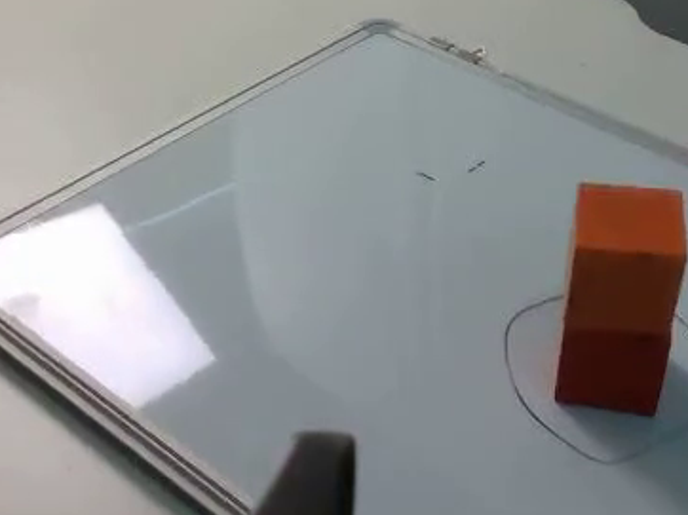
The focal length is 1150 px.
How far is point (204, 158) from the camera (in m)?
0.731
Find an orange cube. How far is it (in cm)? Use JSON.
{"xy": [628, 255], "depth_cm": 50.2}
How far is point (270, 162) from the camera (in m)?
0.727
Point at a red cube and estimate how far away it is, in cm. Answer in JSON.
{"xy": [616, 365], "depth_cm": 54.0}
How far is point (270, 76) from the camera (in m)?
0.813
